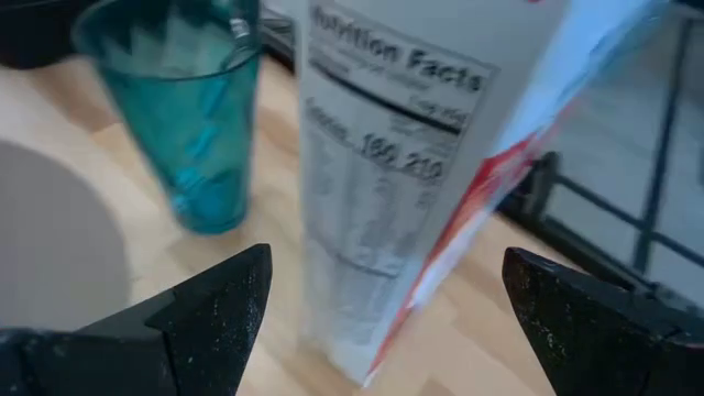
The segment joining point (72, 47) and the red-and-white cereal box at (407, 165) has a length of 46.2 centimetres.
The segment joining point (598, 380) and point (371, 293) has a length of 8.4 centimetres.
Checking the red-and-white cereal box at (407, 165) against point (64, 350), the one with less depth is point (64, 350).
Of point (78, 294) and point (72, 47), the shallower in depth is point (78, 294).
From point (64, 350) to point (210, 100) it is 16.8 centimetres.
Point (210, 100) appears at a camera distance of 18.6 centimetres.
